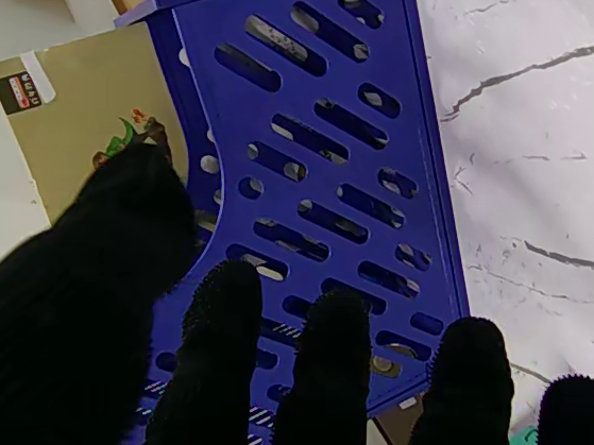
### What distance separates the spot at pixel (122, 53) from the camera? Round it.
36 cm.

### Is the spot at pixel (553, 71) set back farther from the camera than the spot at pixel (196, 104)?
No.

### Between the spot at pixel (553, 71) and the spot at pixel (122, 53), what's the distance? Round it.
25 cm.

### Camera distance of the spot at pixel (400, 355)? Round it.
35 cm.

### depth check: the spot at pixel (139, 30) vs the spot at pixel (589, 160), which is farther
The spot at pixel (139, 30).

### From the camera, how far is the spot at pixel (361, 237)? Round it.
32 cm.

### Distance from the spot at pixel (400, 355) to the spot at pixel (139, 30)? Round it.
25 cm.

